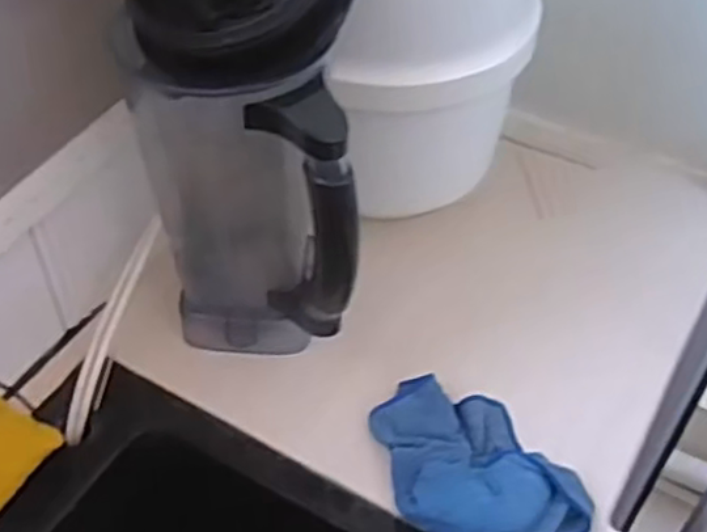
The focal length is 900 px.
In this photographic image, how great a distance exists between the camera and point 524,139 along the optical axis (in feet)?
3.110

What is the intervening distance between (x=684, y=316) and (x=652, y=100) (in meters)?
0.232

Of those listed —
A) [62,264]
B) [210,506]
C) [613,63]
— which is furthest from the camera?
[613,63]

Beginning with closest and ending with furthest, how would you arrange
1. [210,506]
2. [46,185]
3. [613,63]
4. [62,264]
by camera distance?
[46,185] → [62,264] → [210,506] → [613,63]

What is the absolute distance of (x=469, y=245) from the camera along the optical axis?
87.8 cm

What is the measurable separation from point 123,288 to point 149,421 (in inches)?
4.22

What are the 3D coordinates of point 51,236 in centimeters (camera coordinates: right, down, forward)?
(-23.4, -2.3, 69.0)

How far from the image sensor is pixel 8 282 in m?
0.667

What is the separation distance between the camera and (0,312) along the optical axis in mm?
670

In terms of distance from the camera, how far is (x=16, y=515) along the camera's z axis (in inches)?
25.41

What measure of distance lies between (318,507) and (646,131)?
1.678 ft

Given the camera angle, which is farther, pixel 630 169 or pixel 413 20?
pixel 630 169

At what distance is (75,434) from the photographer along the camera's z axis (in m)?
0.698

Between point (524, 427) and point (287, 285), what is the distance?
0.750 ft

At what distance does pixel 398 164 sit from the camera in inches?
32.45

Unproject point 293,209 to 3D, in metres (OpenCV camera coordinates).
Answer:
(-0.044, -0.042, 0.662)

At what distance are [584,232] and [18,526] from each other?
0.560 meters

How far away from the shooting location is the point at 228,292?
703 millimetres

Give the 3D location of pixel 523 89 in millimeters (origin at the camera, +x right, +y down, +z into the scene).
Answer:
(174, -181, 932)

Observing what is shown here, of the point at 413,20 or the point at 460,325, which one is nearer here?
the point at 413,20

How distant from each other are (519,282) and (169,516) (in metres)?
0.383

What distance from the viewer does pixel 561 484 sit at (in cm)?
64.3

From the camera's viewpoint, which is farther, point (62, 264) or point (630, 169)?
point (630, 169)
